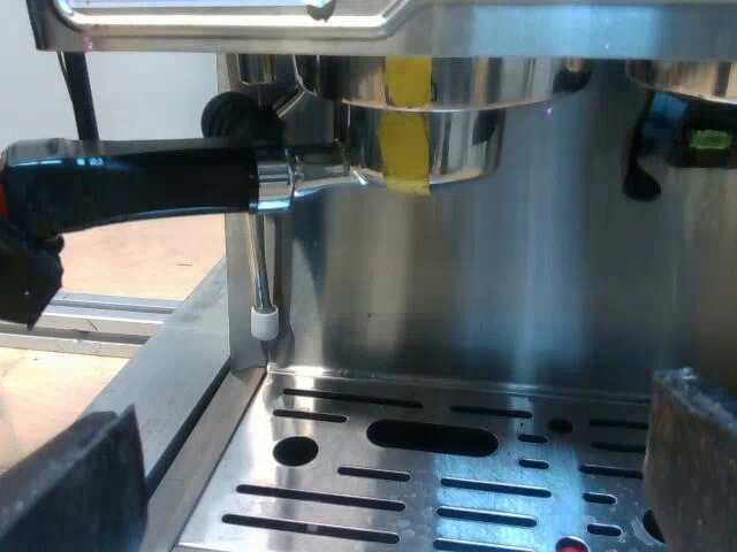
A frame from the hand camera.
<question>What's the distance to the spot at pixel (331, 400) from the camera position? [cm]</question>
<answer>33.0 cm</answer>
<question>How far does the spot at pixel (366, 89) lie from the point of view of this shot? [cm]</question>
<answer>20.7 cm</answer>
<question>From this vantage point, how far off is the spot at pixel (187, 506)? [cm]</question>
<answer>27.2 cm</answer>
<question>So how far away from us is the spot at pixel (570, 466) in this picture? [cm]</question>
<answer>28.7 cm</answer>
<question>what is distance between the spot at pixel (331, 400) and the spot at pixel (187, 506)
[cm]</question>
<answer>8.3 cm</answer>
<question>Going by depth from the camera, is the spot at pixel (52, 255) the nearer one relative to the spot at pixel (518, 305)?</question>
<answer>yes</answer>
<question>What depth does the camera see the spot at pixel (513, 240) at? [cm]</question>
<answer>30.8 cm</answer>
